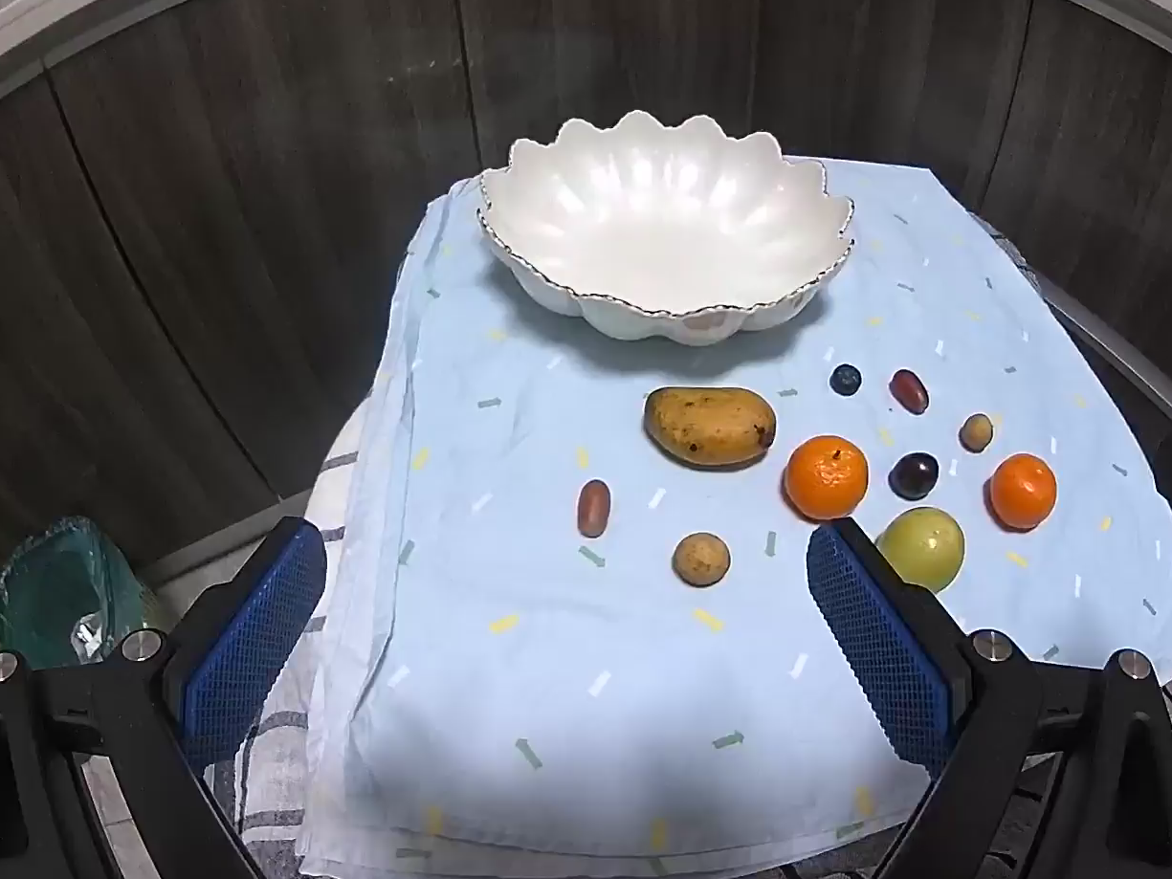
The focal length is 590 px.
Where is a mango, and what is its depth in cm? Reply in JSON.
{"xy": [709, 427], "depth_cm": 31.0}
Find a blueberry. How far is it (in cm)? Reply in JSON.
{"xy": [844, 380], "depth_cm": 35.6}
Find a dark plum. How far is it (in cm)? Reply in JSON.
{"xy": [914, 475], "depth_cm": 28.8}
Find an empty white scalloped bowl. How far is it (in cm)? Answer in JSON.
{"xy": [663, 226], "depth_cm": 49.4}
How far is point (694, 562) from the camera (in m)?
0.266
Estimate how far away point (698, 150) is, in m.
0.509
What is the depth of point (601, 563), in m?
0.287
